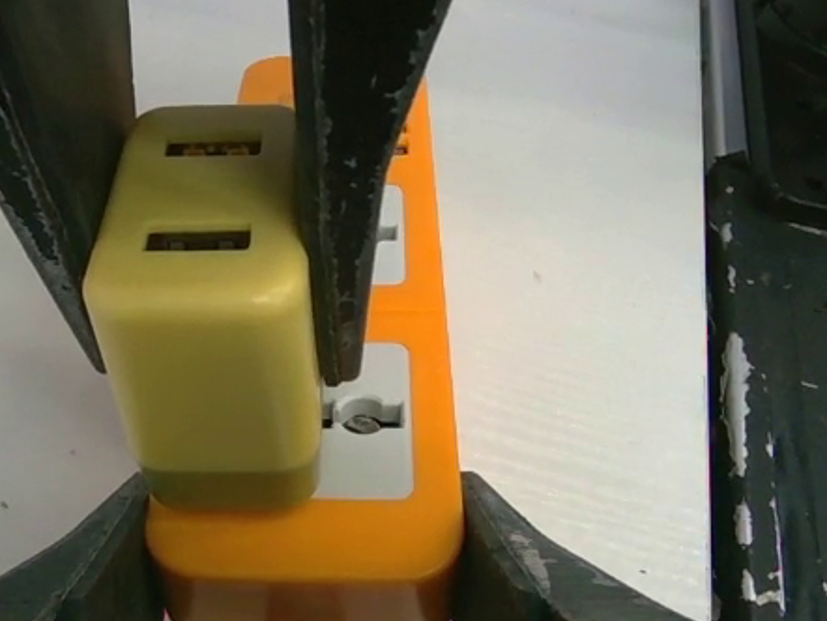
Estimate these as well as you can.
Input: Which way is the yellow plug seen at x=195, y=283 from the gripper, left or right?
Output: Left
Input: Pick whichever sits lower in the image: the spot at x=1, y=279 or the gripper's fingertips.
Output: The gripper's fingertips
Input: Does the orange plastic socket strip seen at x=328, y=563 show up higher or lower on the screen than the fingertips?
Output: Lower
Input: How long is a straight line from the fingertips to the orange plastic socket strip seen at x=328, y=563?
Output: Approx. 1.4 in
